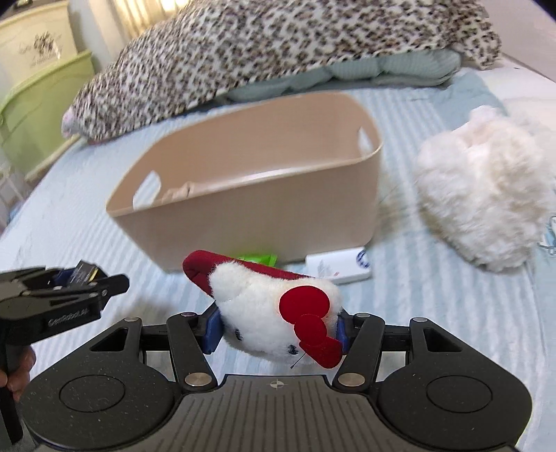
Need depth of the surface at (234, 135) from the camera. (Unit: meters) 0.362 m.
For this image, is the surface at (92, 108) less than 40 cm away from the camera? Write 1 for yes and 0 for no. 0
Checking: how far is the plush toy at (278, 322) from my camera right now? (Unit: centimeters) 10.6 cm.
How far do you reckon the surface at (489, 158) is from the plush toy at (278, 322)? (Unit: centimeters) 24.0 cm.
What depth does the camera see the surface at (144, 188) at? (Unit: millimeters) 460 mm.
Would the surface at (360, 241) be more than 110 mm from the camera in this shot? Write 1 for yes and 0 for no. 1
